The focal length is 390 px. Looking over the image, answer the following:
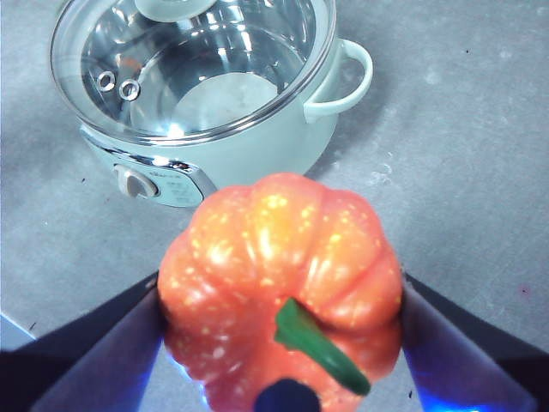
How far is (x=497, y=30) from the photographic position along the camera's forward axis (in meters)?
0.464

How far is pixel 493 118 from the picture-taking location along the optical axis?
0.414 m

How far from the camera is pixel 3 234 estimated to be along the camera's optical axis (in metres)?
0.418

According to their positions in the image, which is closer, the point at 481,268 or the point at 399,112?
the point at 481,268

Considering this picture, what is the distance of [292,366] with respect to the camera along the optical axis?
0.305ft

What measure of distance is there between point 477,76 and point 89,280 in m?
0.469

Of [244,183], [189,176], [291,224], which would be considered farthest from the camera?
[244,183]

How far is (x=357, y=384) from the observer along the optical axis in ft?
0.204

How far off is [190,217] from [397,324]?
1.063 ft

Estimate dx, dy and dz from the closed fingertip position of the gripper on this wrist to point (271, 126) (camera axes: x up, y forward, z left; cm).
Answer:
(8.5, 15.7, 0.7)

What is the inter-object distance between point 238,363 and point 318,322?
0.027 m

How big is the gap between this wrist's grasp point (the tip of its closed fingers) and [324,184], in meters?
0.277

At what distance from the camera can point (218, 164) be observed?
299mm

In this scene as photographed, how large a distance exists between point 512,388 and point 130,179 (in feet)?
1.016

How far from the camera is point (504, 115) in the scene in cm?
41.4

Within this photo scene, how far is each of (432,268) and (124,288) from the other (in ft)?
0.959

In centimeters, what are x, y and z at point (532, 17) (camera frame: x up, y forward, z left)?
(22.7, 46.8, -30.4)

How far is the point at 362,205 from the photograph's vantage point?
4.42 inches

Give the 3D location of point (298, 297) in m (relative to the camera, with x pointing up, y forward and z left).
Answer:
(-0.023, 0.097, -0.004)

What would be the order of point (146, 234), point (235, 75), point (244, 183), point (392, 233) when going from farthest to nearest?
1. point (235, 75)
2. point (146, 234)
3. point (392, 233)
4. point (244, 183)

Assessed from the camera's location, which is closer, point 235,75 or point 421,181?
point 421,181

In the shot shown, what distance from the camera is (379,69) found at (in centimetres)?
45.9

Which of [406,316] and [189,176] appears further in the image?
[189,176]

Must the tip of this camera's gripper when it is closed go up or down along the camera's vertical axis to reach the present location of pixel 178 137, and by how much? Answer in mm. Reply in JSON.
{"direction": "up", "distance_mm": 74}

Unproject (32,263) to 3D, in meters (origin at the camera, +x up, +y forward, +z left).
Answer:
(-0.061, 0.399, 0.256)

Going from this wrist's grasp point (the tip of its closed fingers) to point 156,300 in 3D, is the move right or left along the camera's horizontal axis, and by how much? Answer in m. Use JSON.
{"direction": "left", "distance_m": 0.033}

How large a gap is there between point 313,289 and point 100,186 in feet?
1.300
